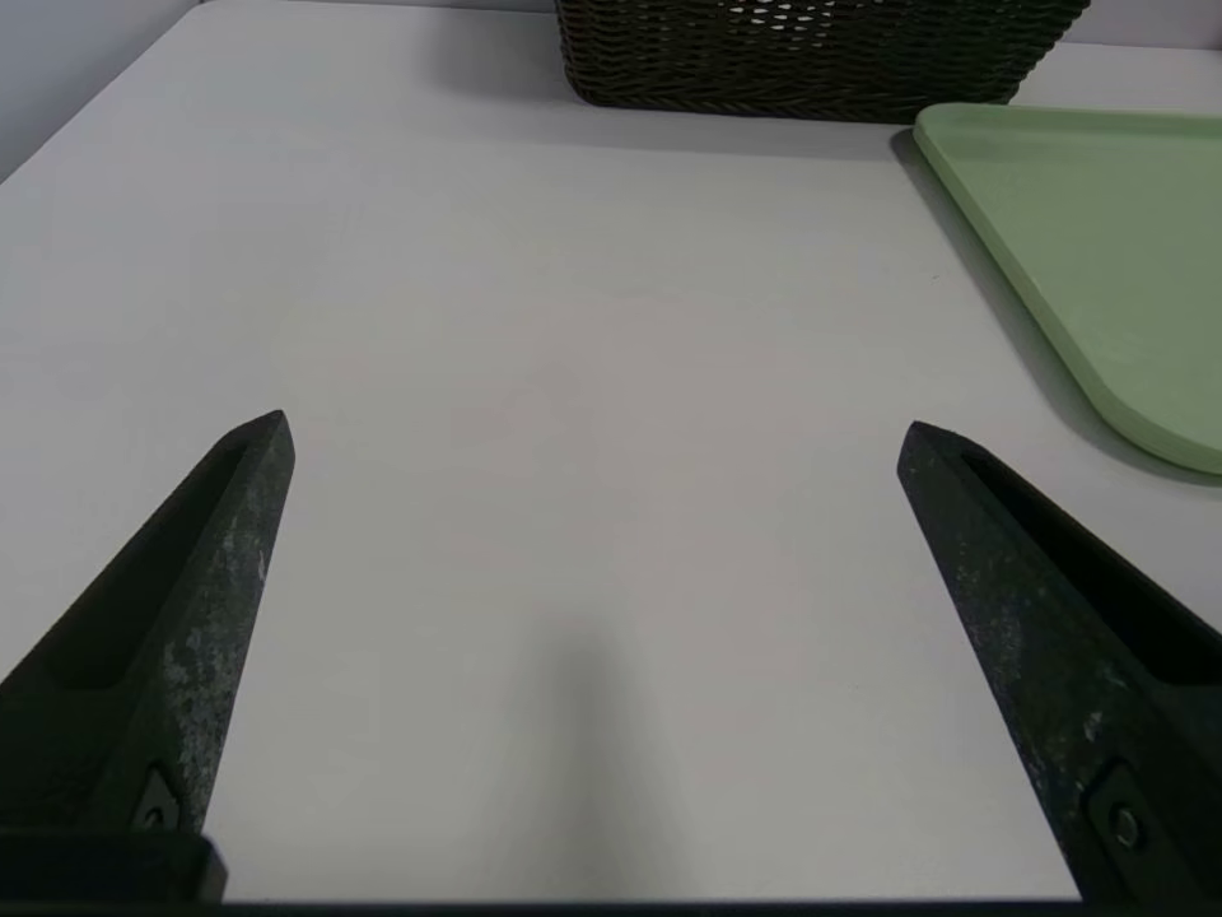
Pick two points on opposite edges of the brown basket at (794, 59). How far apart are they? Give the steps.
Physical size ≈ 23.4 cm
Edge pixels: (565, 61), (1036, 61)
Apparent size = 1036 - 565 = 471 px
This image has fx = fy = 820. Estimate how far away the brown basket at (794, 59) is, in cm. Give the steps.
Depth = focal length × physical size / apparent size = 820 × 23.4 / 471 = 40.7 cm
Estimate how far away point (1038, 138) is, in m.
0.422
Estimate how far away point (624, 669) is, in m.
0.196
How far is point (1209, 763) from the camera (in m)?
0.066
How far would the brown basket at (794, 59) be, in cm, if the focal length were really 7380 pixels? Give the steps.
Depth = focal length × physical size / apparent size = 7380 × 23.4 / 471 = 366.6 cm
